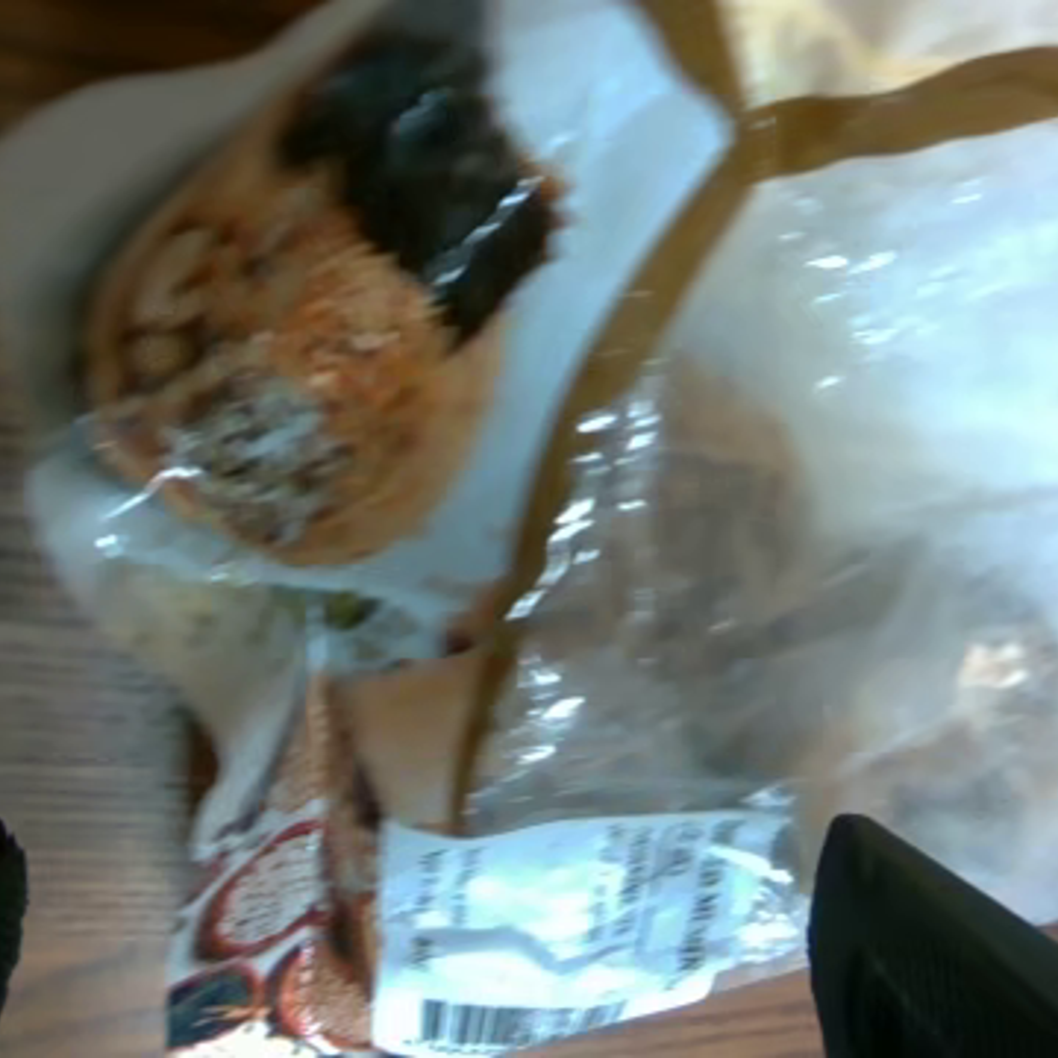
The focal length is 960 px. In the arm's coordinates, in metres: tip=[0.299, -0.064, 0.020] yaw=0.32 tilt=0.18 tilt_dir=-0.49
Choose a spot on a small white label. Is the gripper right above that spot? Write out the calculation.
Small white label: pixel (521, 980)
Going straight down, the gripper lands at: (395, 854)
Error right in the image ~ 0.014 m
Error up in the image ~ -0.019 m
Image right, in the arm's axes = (cos(yaw), sin(yaw)) = (cos(0.32), sin(0.32)) = (0.949, 0.315)
Image up, in the arm's axes = (-sin(yaw), cos(yaw)) = (-0.315, 0.949)
Move = error right * image right + error up * image up = 0.014 * (0.949, 0.315) + (-0.019) * (-0.315, 0.949) = (0.019, -0.014) m
New position = tip + move = (0.299, -0.064) + (0.019, -0.014) = (0.318, -0.078) m
Distance to move = sqrt(0.019**2 + (-0.014)**2) = 0.024 m
Lined up (within 0.02 m)? 0.024 >= 0.02, so no
